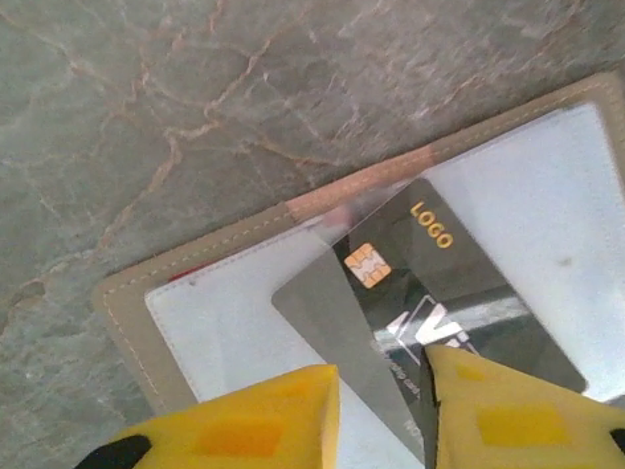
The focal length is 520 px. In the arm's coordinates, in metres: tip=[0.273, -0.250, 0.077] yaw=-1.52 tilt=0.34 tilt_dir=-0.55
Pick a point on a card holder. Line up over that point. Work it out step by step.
Card holder: at (558, 217)
Where the gripper would land: (340, 268)
Error right in the picture ~ 0.067 m
Error up in the picture ~ 0.011 m
Picture right, in the arm's axes = (cos(yaw), sin(yaw)) = (cos(-1.52), sin(-1.52)) = (0.051, -0.999)
Picture up, in the arm's axes = (-sin(yaw), cos(yaw)) = (0.999, 0.051)
Move = error right * picture right + error up * picture up = 0.067 * (0.051, -0.999) + 0.011 * (0.999, 0.051) = (0.014, -0.066) m
Target = tip + move = (0.273, -0.250) + (0.014, -0.066) = (0.287, -0.316) m
Length of the move = sqrt(0.014**2 + (-0.066)**2) = 0.067 m
Lined up before moving (within 0.02 m)? 0.067 >= 0.02, so no
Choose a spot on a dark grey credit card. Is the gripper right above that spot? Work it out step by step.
Dark grey credit card: at (458, 293)
Where the gripper would land: (340, 268)
Error right in the picture ~ 0.034 m
Error up in the picture ~ -0.009 m
Picture right, in the arm's axes = (cos(yaw), sin(yaw)) = (cos(-1.52), sin(-1.52)) = (0.051, -0.999)
Picture up, in the arm's axes = (-sin(yaw), cos(yaw)) = (0.999, 0.051)
Move = error right * picture right + error up * picture up = 0.034 * (0.051, -0.999) + (-0.009) * (0.999, 0.051) = (-0.007, -0.034) m
Target = tip + move = (0.273, -0.250) + (-0.007, -0.034) = (0.266, -0.284) m
Length of the move = sqrt((-0.007)**2 + (-0.034)**2) = 0.035 m
Lined up (within 0.02 m)? 0.035 >= 0.02, so no
